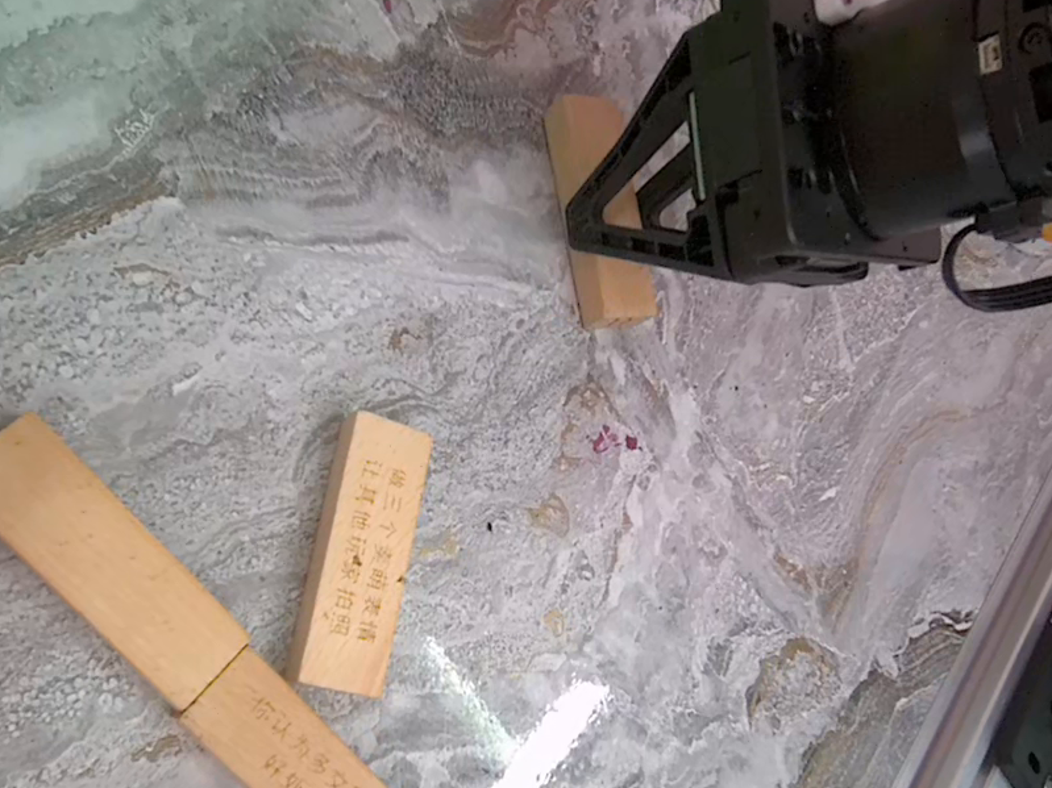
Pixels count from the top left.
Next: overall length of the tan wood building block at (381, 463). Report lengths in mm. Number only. 73
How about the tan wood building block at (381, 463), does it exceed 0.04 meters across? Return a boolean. False
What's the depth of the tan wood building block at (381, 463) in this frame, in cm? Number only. 25.8
